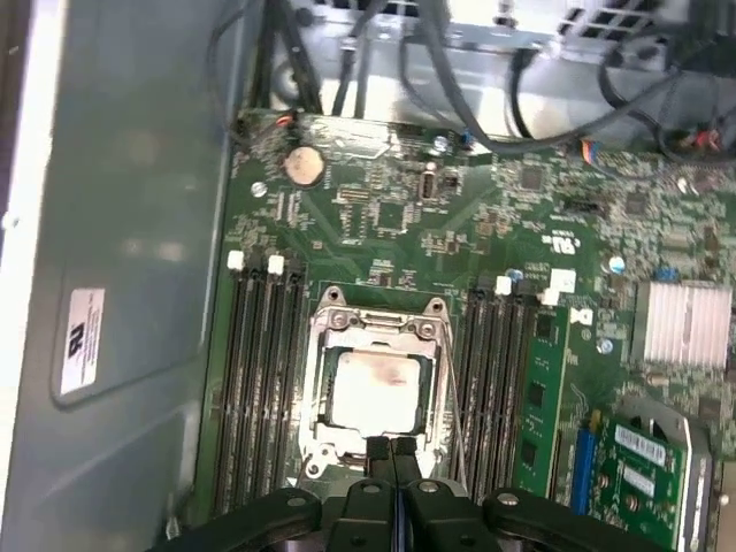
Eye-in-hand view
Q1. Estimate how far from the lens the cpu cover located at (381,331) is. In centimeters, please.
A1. 23.9 cm

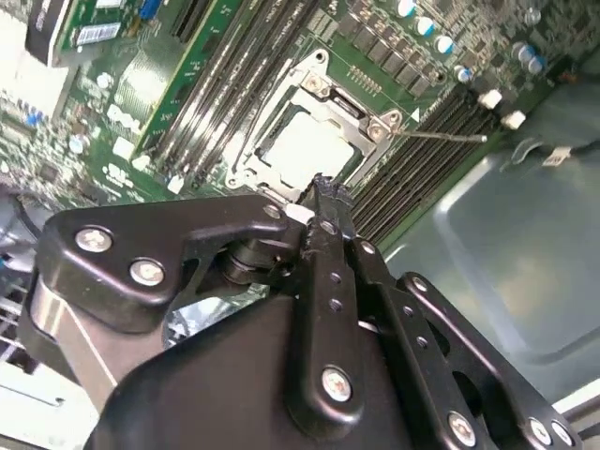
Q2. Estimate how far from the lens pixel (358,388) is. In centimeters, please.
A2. 6.4 cm

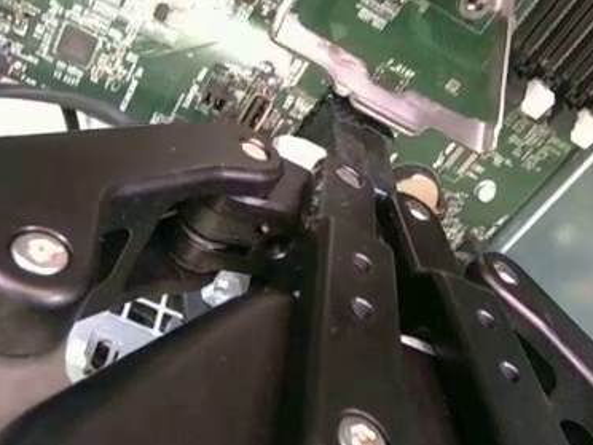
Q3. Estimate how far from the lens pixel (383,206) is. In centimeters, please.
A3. 13.5 cm

